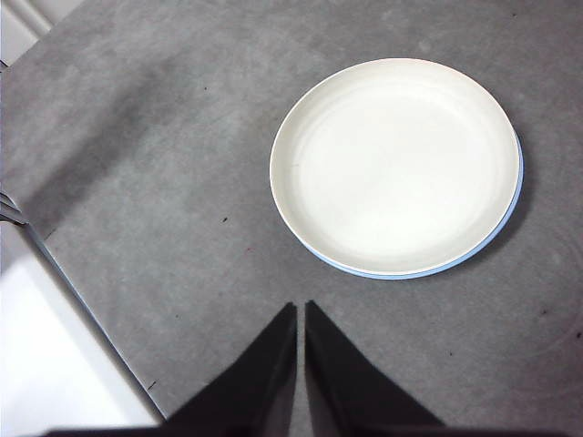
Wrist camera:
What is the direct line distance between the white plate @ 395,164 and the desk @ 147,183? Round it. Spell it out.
ten inches
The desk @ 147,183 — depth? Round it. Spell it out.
eighteen inches
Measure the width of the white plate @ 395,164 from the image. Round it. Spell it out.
eight inches
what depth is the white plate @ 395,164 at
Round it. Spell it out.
fourteen inches
